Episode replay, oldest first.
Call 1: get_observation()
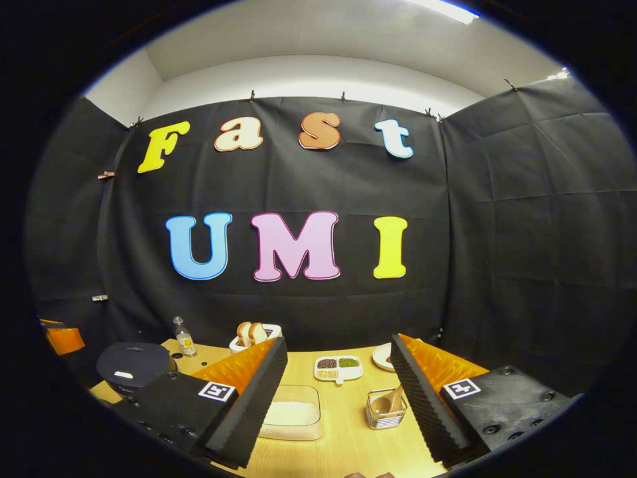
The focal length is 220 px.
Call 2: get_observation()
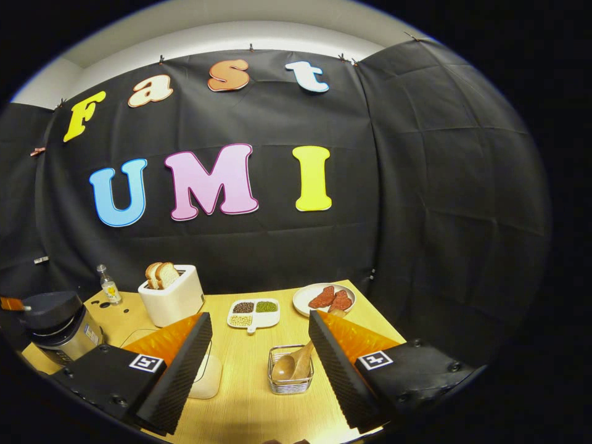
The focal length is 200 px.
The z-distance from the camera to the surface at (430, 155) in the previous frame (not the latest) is 39.7 inches.
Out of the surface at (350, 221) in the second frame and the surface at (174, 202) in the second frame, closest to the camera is the surface at (174, 202) in the second frame.
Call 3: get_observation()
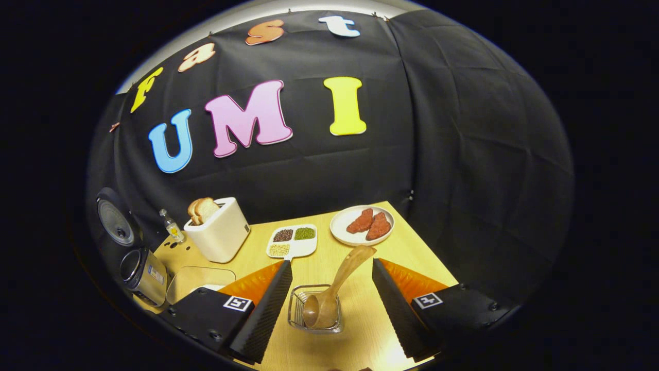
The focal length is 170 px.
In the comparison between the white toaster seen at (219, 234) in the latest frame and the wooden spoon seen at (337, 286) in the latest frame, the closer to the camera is the wooden spoon.
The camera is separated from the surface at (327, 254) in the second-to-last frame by 33.9 inches.
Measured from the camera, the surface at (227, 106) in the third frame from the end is 33.5 inches away.
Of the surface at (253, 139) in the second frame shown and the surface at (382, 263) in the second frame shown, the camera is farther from the surface at (382, 263) in the second frame shown.
